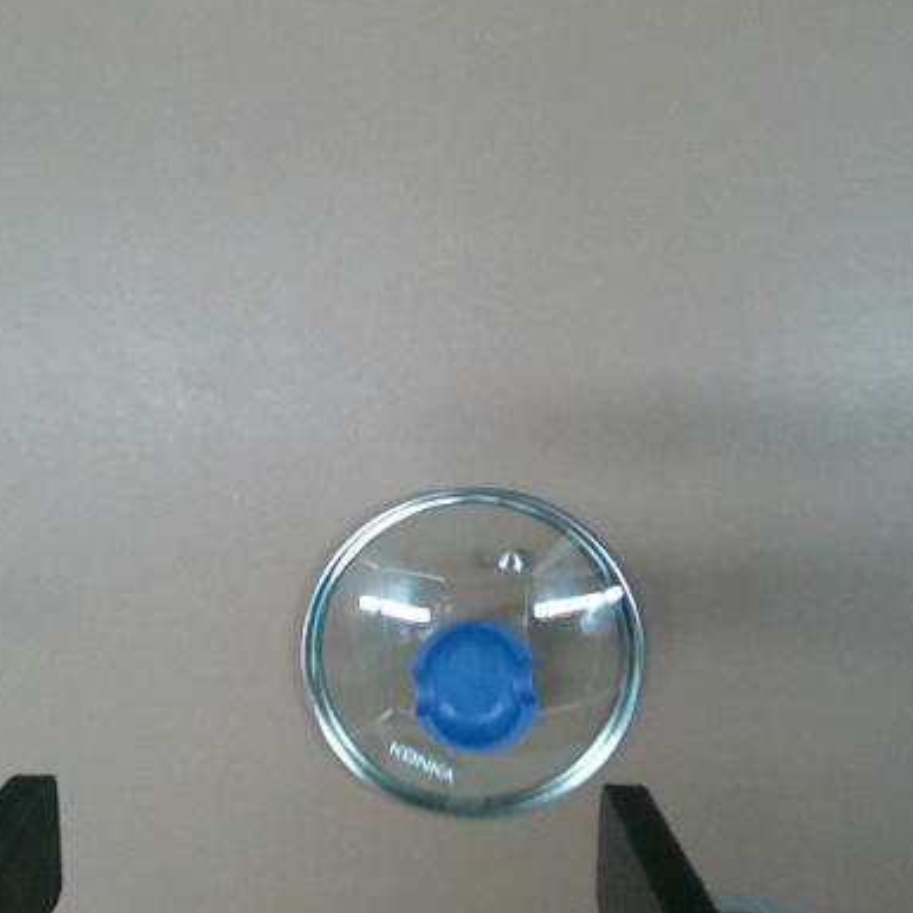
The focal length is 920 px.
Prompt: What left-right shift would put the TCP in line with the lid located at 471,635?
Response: Right by 4.8 centimeters

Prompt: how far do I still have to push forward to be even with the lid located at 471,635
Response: Approx. 25.6 centimeters

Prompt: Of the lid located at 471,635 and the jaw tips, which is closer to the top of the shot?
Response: The lid located at 471,635

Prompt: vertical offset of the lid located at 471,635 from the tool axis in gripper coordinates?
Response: Down by 2.7 centimeters

